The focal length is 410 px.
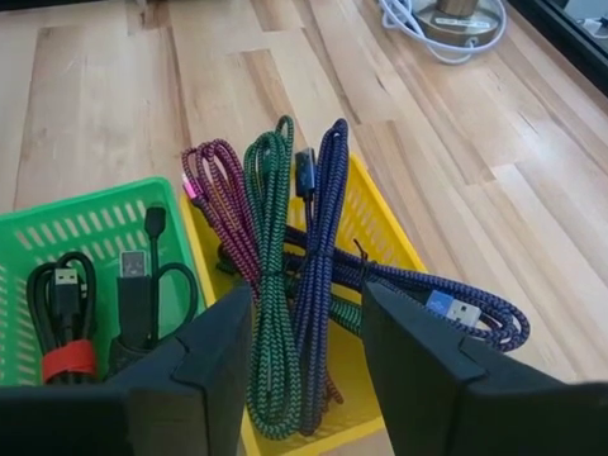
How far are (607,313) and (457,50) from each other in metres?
0.268

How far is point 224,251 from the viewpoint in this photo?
243mm

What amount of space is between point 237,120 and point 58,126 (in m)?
0.153

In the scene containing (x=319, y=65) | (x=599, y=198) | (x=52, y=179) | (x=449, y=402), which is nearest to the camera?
(x=449, y=402)

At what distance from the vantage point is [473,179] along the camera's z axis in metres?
0.337

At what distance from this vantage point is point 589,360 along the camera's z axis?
26.3cm

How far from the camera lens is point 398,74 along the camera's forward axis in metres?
0.407

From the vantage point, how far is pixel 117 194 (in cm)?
23.3

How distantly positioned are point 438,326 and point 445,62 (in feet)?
1.322

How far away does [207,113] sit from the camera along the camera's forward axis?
356 millimetres

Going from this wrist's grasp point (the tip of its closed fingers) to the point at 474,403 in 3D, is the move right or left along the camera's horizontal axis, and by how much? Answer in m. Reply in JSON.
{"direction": "right", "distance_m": 0.022}

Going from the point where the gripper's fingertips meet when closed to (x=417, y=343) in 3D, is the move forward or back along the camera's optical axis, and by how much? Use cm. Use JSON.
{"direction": "back", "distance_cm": 3.4}

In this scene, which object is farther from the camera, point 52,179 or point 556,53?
point 556,53

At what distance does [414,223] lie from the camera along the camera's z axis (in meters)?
0.309

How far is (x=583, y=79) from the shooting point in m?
0.422

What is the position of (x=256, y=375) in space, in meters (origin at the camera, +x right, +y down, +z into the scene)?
(-0.022, 0.067, 0.184)

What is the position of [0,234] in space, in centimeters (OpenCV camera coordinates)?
(-17.3, 0.4, 21.9)

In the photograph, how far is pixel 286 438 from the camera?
17.8 cm

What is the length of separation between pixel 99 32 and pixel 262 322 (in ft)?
1.254

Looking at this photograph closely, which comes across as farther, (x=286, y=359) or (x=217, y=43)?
(x=217, y=43)

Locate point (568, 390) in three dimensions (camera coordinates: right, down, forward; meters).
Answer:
(0.028, 0.017, 0.046)

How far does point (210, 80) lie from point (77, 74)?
127 millimetres

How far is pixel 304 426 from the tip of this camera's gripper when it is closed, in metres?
0.101

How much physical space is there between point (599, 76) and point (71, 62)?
0.508 metres

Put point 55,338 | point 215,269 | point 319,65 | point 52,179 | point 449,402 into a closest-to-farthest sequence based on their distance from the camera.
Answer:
point 449,402 < point 55,338 < point 215,269 < point 52,179 < point 319,65

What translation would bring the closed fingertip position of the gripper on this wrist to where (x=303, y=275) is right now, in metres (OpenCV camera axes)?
(-0.003, 0.005, 0.104)
